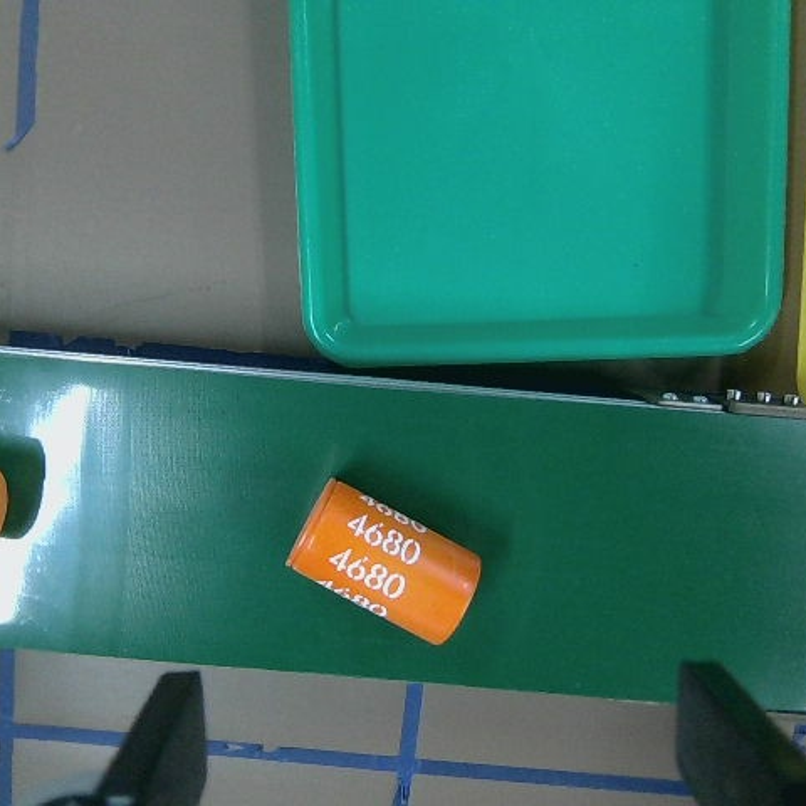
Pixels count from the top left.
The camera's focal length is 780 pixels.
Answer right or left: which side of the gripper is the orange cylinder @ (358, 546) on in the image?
Left
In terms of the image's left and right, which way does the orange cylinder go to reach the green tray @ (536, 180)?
Right
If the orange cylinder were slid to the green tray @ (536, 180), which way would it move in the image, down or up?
Up
